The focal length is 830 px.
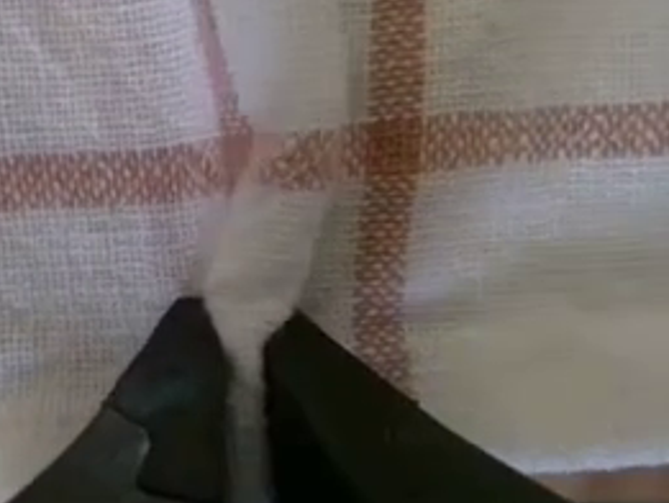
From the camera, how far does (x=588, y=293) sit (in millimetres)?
117

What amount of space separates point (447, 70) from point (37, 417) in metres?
0.068

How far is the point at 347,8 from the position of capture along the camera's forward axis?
10.5cm

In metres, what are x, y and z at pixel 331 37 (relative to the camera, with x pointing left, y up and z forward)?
(0.001, 0.027, 0.104)

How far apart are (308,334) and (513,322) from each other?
3.3 centimetres

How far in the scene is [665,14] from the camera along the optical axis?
4.48 inches

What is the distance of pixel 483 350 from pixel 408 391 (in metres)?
0.011

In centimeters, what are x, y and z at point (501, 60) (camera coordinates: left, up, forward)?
(-2.0, 2.4, 11.0)

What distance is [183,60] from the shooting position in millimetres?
101

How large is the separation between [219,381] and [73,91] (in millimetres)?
42

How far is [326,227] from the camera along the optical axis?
10.7cm

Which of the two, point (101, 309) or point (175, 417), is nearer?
point (175, 417)

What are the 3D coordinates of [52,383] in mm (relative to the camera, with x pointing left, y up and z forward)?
(36, -17, 101)

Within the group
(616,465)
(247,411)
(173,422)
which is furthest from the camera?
(616,465)

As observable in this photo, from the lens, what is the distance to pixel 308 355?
8.8 centimetres

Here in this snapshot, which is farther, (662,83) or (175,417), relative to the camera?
(662,83)

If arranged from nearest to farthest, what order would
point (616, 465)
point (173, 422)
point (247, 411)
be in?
1. point (173, 422)
2. point (247, 411)
3. point (616, 465)

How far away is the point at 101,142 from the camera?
0.099 meters

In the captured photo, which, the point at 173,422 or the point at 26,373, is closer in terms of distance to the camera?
the point at 173,422

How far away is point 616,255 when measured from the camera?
0.116 m

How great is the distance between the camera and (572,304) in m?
0.117

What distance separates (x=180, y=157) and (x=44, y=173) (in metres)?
0.017
